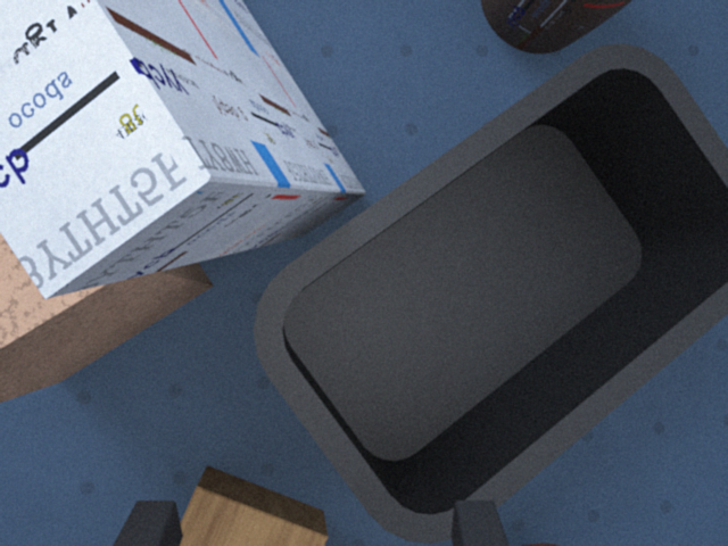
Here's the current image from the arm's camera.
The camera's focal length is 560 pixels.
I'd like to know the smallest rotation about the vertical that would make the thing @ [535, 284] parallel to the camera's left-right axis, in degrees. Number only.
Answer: 36
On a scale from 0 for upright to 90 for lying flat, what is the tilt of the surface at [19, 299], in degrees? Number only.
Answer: 90
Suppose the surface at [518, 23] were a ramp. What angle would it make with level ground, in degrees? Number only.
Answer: 84
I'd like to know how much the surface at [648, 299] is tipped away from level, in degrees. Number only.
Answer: 90
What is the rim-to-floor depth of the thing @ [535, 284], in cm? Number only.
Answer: 5.1
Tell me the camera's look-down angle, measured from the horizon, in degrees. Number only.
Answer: 82
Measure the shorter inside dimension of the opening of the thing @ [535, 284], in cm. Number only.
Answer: 6.9
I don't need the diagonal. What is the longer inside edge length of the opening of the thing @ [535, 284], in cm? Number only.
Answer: 12.8
